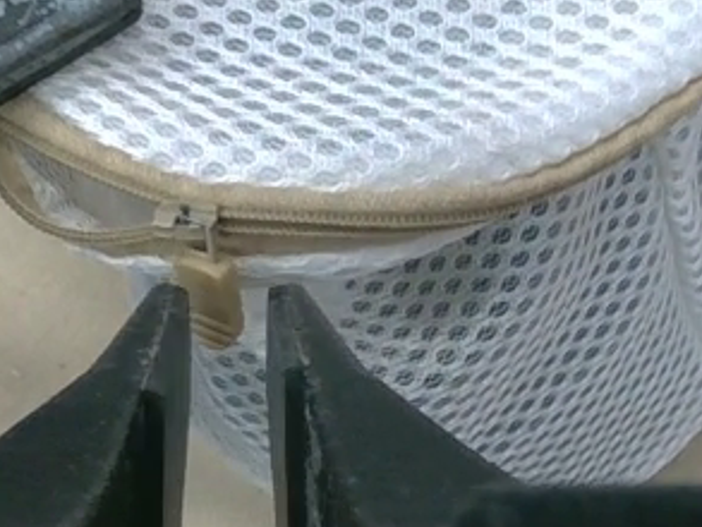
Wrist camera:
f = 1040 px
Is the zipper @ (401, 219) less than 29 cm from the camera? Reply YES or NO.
YES
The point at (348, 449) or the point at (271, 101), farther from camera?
point at (271, 101)
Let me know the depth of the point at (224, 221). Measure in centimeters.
15.1
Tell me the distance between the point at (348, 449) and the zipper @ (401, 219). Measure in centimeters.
6.9
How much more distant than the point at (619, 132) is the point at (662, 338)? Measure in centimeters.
6.1
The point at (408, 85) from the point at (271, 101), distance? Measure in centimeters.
2.1
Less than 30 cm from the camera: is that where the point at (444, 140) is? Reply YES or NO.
YES
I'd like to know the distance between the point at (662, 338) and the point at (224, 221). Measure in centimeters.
11.2
